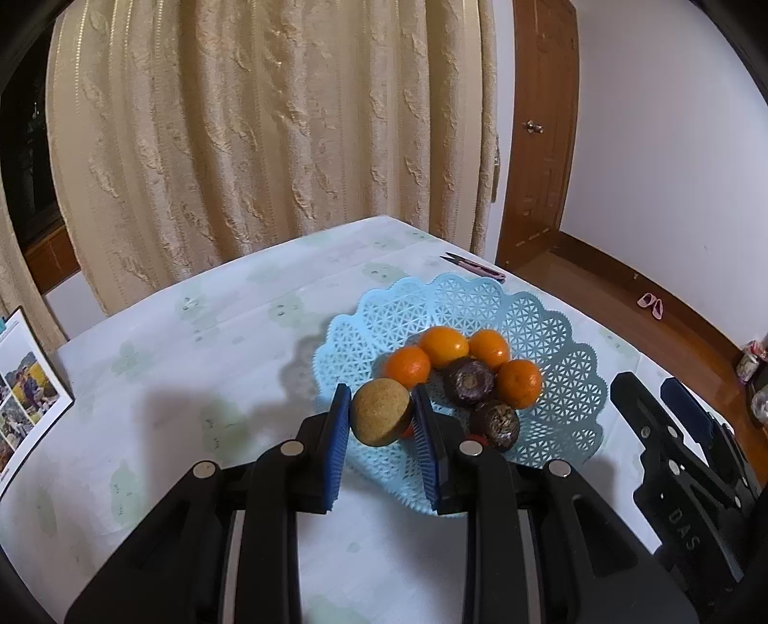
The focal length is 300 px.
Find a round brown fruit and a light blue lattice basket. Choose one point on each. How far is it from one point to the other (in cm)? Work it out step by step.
Round brown fruit: pixel (381, 419), depth: about 10.6 cm
Light blue lattice basket: pixel (551, 327), depth: about 23.3 cm
Offset across the image: about 15.6 cm
Depth offset = 23.3 - 10.6 = 12.7 cm
Distance = sqrt(offset across the image^2 + depth offset^2) = sqrt(15.6^2 + 12.7^2) = 20.1 cm
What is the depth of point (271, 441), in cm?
20.6
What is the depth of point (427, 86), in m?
0.602
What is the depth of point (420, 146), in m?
0.709
